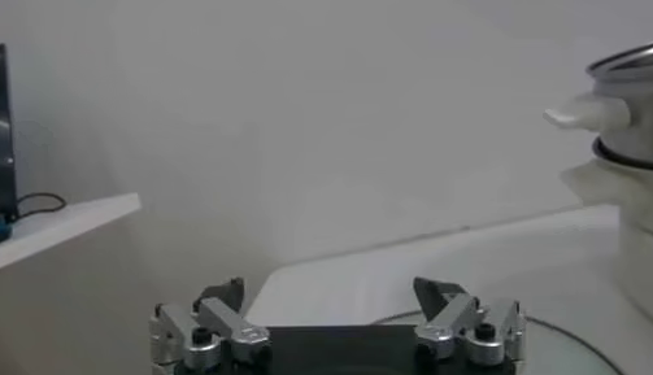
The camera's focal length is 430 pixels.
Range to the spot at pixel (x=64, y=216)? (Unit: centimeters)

46.5 cm

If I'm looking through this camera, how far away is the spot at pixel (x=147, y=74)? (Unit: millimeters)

710 mm

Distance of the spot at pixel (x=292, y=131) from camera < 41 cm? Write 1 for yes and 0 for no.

0

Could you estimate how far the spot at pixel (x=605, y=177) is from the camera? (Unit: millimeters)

349 mm

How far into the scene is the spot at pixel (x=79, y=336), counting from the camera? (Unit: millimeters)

865 mm

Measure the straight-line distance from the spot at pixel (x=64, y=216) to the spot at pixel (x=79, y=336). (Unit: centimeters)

53.6 cm

